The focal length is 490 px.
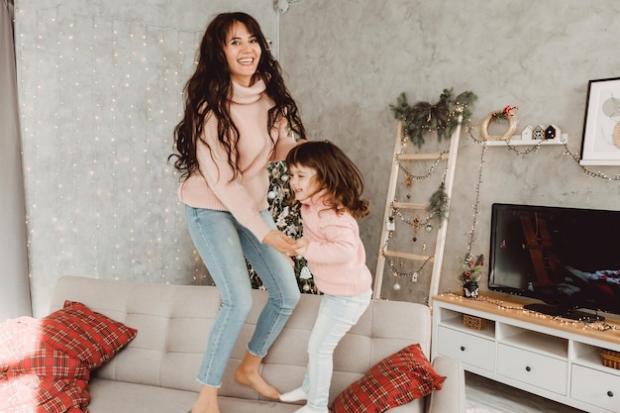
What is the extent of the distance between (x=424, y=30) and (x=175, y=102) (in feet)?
7.07

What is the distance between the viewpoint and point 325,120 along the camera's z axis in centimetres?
466

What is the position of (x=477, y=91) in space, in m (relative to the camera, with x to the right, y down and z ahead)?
(1.19, -0.82, 3.46)

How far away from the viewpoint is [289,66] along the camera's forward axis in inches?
198

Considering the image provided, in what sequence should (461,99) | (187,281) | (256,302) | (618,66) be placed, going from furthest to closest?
1. (187,281)
2. (461,99)
3. (618,66)
4. (256,302)

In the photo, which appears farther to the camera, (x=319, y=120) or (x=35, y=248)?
(x=319, y=120)

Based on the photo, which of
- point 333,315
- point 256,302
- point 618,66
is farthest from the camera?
point 618,66

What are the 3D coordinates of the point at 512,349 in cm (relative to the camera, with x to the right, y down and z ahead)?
(118, 83, 283)

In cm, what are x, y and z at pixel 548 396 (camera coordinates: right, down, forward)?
(130, 104, 267)

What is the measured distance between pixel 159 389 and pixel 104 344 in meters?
0.30

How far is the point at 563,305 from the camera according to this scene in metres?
2.88

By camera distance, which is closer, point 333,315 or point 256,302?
point 333,315

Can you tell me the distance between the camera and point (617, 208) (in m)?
2.80

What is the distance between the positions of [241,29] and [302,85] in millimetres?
3194

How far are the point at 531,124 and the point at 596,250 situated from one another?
36.9 inches

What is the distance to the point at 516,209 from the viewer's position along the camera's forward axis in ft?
10.0

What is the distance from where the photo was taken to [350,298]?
1.75 metres

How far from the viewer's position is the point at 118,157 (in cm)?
398

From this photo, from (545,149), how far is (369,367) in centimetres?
204

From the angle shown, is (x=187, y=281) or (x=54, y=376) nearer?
(x=54, y=376)

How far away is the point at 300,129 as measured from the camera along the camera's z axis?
1982mm

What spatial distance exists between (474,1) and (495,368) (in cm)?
250

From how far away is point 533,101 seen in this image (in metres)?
3.17
